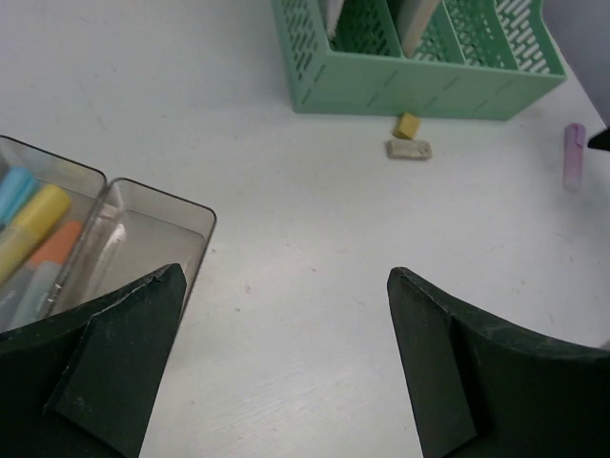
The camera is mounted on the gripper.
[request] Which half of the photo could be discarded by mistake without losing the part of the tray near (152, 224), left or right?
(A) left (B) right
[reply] B
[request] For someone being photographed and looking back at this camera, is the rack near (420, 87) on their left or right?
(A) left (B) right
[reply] A
